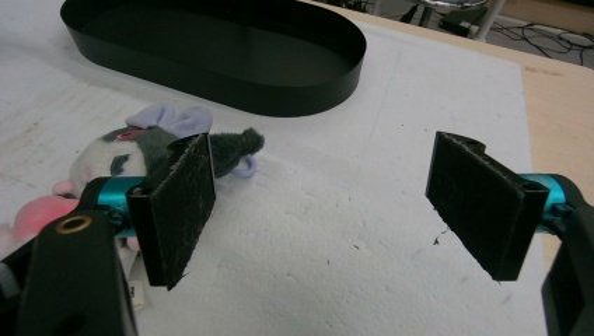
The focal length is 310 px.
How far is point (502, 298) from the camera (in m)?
0.16
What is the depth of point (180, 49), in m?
0.30
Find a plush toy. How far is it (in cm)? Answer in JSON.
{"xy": [129, 151], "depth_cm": 13.2}
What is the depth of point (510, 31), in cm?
179.4
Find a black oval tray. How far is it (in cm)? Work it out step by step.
Position in the image: (265, 55)
Edge pixels: (87, 58), (362, 58)
Size in the image = 362 − 87 = 275 px
Actual size ≈ 25.0 cm
Depth = focal length × actual size ÷ size in the image = 310 × 25.0 ÷ 275 = 28.2 cm
